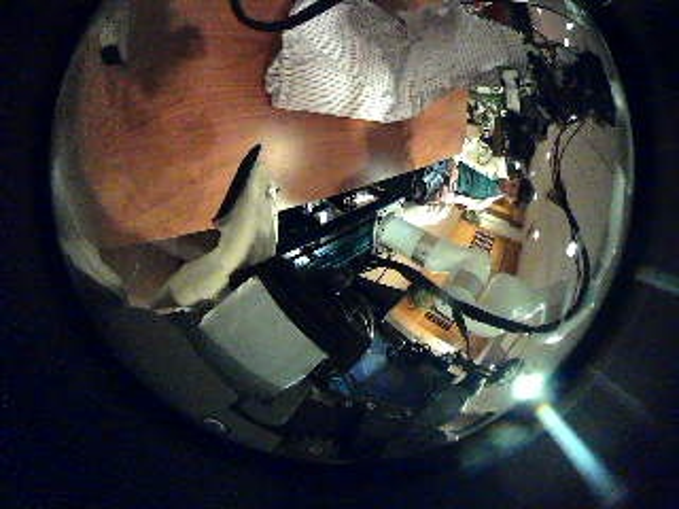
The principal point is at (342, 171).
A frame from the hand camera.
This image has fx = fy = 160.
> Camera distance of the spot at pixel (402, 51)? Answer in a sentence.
The camera sees the spot at pixel (402, 51) at a depth of 21.7 cm.
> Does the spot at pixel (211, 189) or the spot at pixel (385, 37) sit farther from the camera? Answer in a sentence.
Of the spot at pixel (211, 189) and the spot at pixel (385, 37), the more distant from the viewpoint is the spot at pixel (385, 37).
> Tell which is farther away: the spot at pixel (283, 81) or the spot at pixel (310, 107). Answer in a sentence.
Seen from the camera, of the spot at pixel (283, 81) and the spot at pixel (310, 107) the further one is the spot at pixel (310, 107).
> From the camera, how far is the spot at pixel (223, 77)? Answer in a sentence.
The camera is separated from the spot at pixel (223, 77) by 12.4 cm.
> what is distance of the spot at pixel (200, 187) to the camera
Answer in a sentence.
The depth at the spot at pixel (200, 187) is 13.6 cm.
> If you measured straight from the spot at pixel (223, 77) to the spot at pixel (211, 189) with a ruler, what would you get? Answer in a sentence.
distance from the spot at pixel (223, 77) to the spot at pixel (211, 189) is roughly 12.0 cm
